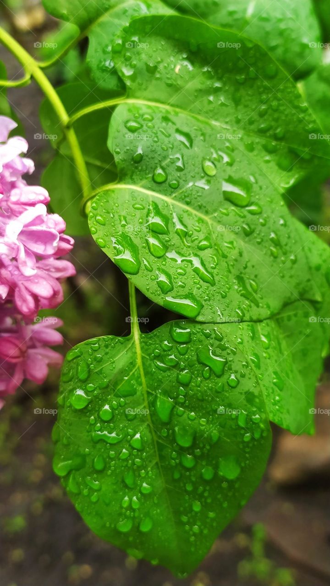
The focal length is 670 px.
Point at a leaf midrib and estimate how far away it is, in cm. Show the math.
Position in the image: (150, 421)
Edges: (134, 322), (179, 558)
Span in the image = sqrt((179 - 134)^2 + (558 - 322)^2) = 240 px
Actual span ≈ 5.8 cm
Depth = focal length * actual span / span in the image = 670 * 5.8 / 240 = 16.2 cm
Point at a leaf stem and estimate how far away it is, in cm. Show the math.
Position in the image: (96, 108)
Edges: (68, 121), (124, 97)
Span in the image = sqrt((124 - 68)^2 + (121 - 97)^2) = 61 px
Actual span ≈ 1.6 cm
Depth = focal length * actual span / span in the image = 670 * 1.6 / 61 = 17.6 cm
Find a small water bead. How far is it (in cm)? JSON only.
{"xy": [126, 254], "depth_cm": 15.3}
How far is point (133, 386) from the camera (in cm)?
16.1
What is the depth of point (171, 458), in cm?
16.1
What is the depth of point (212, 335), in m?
0.158
